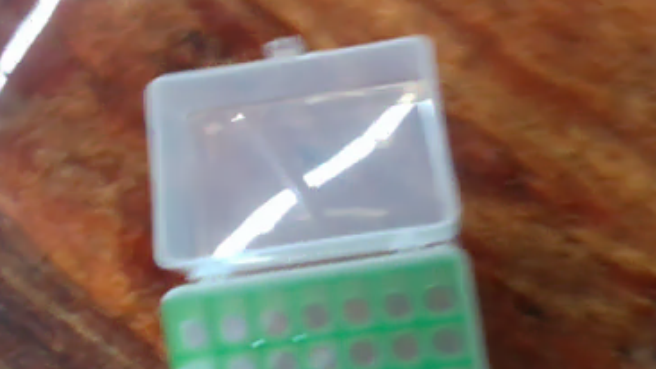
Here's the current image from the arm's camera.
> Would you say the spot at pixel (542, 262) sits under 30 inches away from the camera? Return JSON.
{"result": true}
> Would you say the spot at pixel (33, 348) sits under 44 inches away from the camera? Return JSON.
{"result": true}
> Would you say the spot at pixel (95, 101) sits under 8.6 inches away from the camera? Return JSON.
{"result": false}
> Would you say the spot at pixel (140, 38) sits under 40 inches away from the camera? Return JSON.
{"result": true}
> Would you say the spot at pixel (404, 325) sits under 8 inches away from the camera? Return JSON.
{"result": false}
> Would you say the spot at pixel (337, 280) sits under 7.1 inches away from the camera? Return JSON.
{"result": false}
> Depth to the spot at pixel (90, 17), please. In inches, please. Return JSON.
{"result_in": 18.7}
